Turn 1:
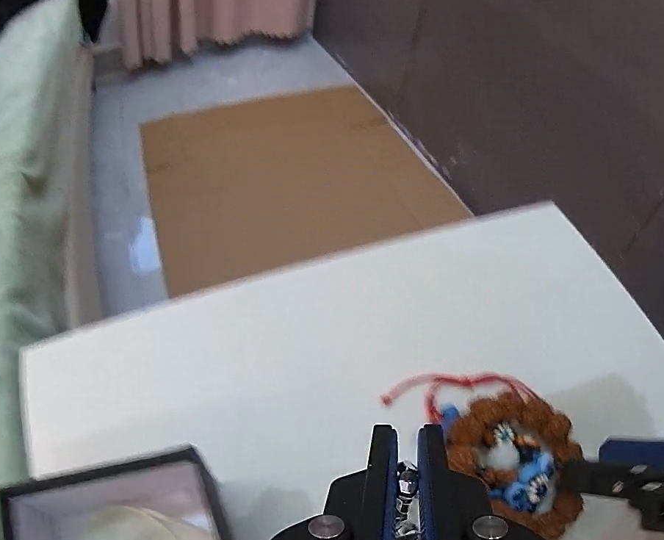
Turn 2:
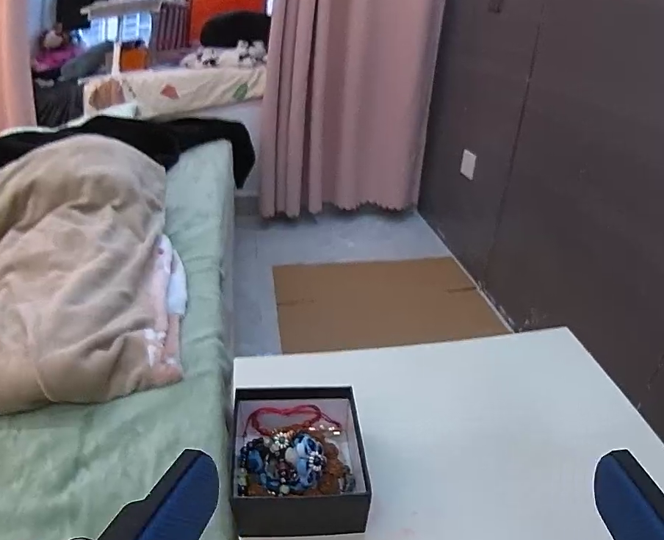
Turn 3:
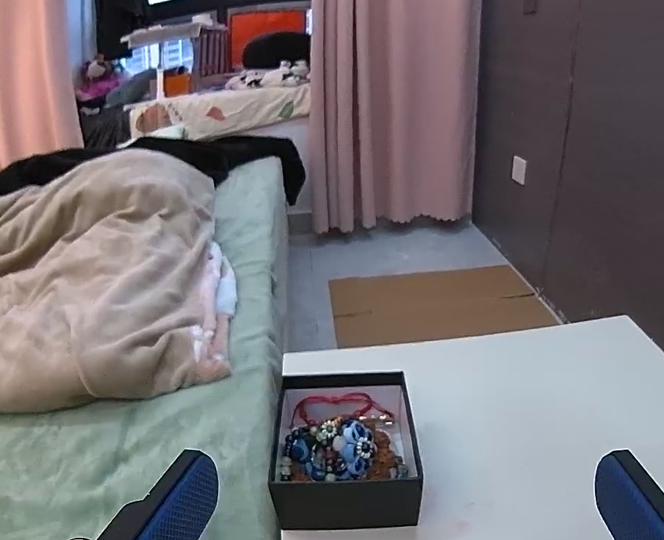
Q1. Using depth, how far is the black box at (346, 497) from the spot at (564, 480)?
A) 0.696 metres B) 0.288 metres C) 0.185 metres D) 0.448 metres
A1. C

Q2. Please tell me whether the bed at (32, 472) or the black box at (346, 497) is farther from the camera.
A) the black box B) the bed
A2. B

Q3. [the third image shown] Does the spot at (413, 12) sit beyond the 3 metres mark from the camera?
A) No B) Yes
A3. A

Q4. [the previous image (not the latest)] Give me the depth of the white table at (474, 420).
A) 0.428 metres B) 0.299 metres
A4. A

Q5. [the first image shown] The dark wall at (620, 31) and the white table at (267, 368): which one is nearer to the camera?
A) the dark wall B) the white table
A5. B

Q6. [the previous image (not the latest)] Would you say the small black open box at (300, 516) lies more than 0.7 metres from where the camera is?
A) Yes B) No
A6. B

